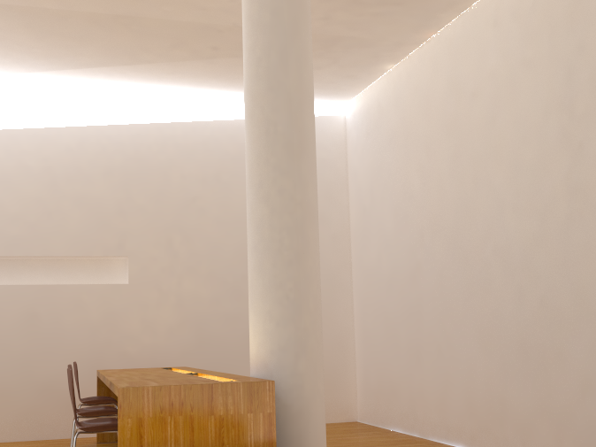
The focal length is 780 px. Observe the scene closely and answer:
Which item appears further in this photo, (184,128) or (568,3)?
(184,128)

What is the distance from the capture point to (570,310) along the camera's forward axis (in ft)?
14.7

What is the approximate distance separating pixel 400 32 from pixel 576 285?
2.63 meters

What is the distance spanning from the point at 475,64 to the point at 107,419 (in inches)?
135

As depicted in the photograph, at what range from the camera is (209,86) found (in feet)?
24.4

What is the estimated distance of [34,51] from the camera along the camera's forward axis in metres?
6.44

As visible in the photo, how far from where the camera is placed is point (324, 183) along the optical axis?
8032 millimetres

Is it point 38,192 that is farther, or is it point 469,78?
point 38,192

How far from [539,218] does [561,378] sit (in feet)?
3.15

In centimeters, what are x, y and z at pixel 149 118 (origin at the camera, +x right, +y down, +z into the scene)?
(-147, -104, 775)

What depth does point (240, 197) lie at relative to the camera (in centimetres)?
776

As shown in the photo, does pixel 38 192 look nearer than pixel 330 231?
Yes

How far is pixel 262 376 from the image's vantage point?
4389 mm

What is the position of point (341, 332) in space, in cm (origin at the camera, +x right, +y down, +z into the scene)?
(44, 109, 784)

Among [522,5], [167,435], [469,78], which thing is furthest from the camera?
[469,78]

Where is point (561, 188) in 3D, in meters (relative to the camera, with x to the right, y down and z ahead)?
(1.53, -0.20, 4.60)

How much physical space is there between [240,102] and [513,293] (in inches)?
155

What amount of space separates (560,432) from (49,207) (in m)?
4.87

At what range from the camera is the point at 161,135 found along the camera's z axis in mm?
7639

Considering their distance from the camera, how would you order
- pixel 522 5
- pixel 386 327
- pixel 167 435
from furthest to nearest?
1. pixel 386 327
2. pixel 522 5
3. pixel 167 435

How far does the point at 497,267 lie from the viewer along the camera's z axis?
527 centimetres

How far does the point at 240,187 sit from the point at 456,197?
8.59 ft

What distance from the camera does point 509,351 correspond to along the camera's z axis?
16.7 feet
